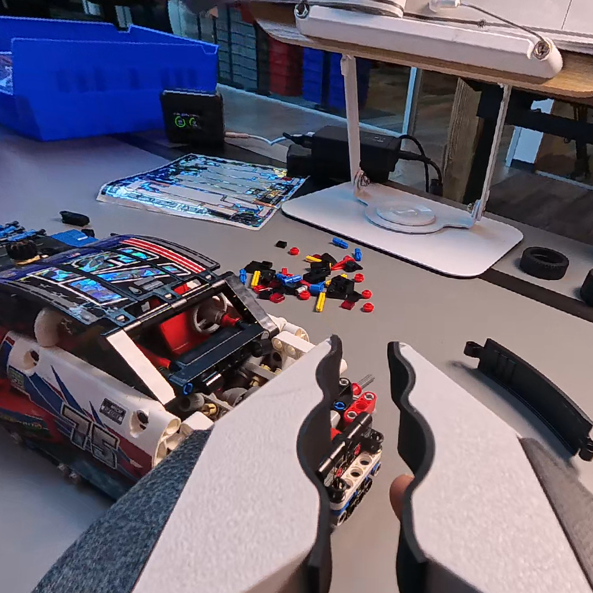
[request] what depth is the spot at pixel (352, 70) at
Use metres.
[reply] Maybe 0.469 metres.
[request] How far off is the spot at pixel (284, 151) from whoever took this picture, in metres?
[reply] Close to 0.720 metres.
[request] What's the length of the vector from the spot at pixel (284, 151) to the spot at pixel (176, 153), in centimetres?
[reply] I get 14.8 centimetres.
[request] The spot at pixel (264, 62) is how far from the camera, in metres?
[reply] Roughly 5.503 metres.
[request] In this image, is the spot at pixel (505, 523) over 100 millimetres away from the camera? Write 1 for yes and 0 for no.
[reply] 0
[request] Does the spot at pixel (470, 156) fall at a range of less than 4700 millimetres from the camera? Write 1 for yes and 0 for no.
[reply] 1
